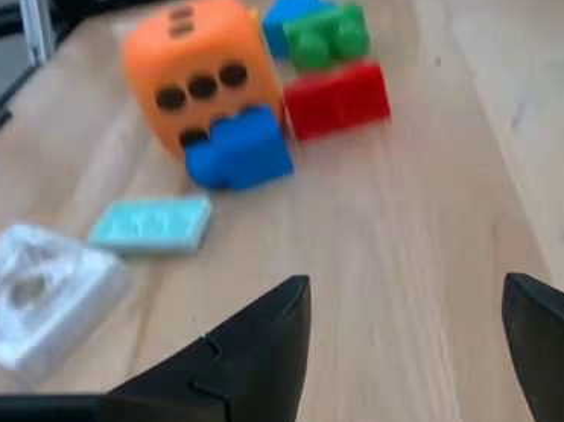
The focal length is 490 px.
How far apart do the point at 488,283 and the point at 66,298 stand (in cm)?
19.9

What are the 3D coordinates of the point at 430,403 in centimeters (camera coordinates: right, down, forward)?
(5.5, 7.1, 17.5)

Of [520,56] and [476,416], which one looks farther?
[520,56]

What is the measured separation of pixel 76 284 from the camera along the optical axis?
0.846ft

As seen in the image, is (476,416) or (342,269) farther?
(342,269)

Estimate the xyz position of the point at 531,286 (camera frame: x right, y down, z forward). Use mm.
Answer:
(49, 15, 90)

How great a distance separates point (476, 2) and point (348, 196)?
0.803 ft

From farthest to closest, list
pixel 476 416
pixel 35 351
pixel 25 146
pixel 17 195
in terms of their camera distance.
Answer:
1. pixel 25 146
2. pixel 17 195
3. pixel 35 351
4. pixel 476 416

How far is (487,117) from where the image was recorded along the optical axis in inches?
11.13

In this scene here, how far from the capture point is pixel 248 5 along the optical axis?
53.4 centimetres

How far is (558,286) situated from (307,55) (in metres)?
0.26

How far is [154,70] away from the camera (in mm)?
285

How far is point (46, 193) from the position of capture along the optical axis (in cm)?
36.9

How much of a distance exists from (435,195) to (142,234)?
6.33 inches

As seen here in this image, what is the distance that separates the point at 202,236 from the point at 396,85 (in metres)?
0.17

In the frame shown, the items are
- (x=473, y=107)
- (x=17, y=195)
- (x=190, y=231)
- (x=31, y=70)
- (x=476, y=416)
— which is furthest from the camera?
(x=31, y=70)

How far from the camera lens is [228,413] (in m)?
0.06

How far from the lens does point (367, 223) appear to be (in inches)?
9.90

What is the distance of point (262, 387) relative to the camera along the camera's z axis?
7.2cm

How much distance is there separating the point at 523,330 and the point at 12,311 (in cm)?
24.5

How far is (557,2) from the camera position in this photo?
355 millimetres

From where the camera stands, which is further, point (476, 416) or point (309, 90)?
point (309, 90)

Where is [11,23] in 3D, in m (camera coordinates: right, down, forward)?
(-0.335, -0.236, 0.670)
